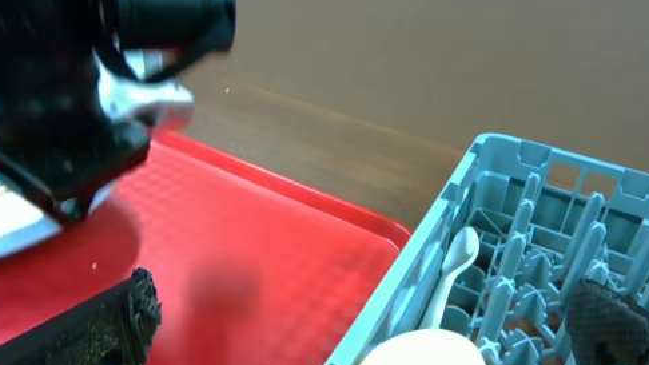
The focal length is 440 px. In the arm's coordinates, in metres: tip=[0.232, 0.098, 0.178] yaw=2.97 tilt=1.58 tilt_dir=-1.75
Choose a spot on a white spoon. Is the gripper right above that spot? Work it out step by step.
White spoon: pixel (453, 269)
Going straight down, the gripper lands: below the image
Offset right in the image ≈ 0.091 m
Offset up in the image ≈ 0.199 m
Image right, in the arm's axes = (cos(yaw), sin(yaw)) = (cos(2.97), sin(2.97)) = (-0.985, 0.171)
Image up, in the arm's axes = (-sin(yaw), cos(yaw)) = (-0.171, -0.985)
Move = offset right × image right + offset up × image up = 0.091 × (-0.985, 0.171) + 0.199 × (-0.171, -0.985) = (-0.124, -0.180) m
Goal = tip + move = (0.232, 0.098) + (-0.124, -0.180) = (0.108, -0.082) m
Length of the move = √((-0.124)² + (-0.180)²) = 0.219 m
Lined up (within 0.02 m)? 0.219 ≥ 0.02, so no
